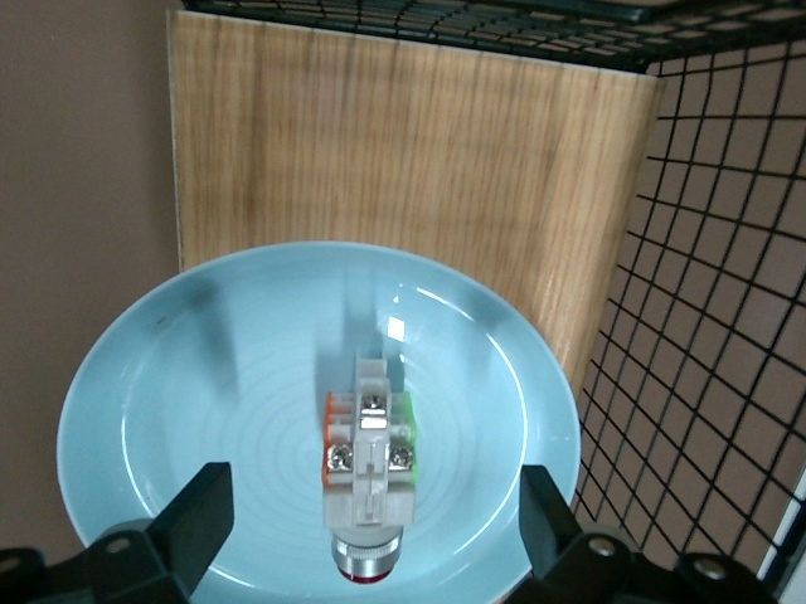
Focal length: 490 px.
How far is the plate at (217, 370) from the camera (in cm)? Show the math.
True size ~ 17.6 cm
Edge pixels: (61, 423), (577, 423)
Size in the image = 577 - 61 = 516 px
Depth = focal length * true size / size in the image = 490 * 17.6 / 516 = 16.7 cm
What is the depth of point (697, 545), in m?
0.463
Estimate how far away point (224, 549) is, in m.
0.207
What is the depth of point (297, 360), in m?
0.178
